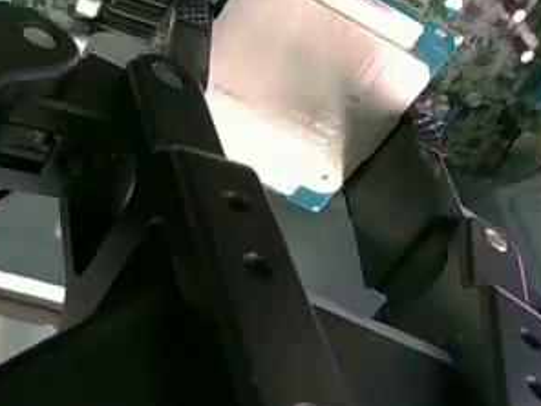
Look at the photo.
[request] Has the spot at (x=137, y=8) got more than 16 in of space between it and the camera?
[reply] no
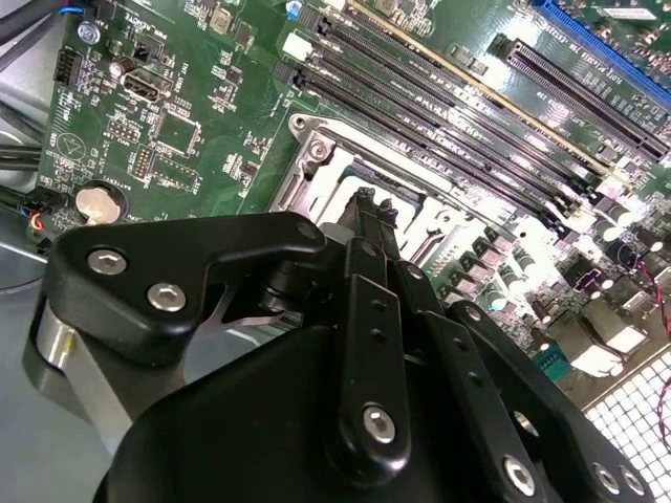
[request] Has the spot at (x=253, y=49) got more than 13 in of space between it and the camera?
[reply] no
